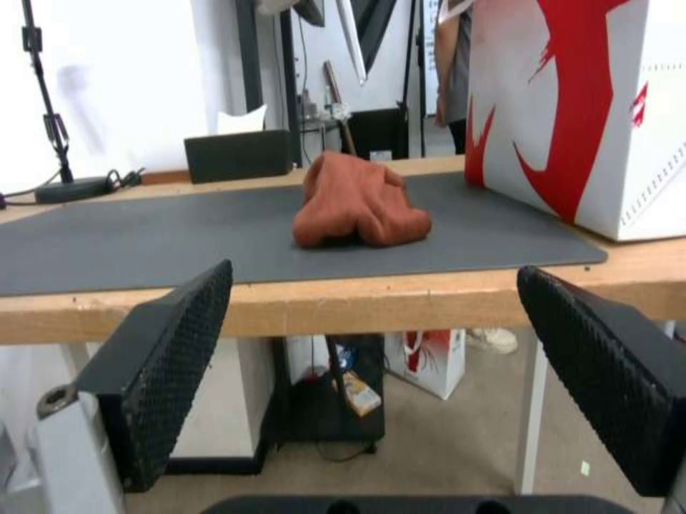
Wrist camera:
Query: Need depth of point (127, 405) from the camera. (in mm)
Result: 68 mm
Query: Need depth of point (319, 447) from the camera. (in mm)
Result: 1249 mm
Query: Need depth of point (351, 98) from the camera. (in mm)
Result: 2884 mm
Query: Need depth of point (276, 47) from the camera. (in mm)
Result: 1277 mm
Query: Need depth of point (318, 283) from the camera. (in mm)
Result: 271 mm
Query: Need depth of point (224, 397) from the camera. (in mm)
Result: 1133 mm
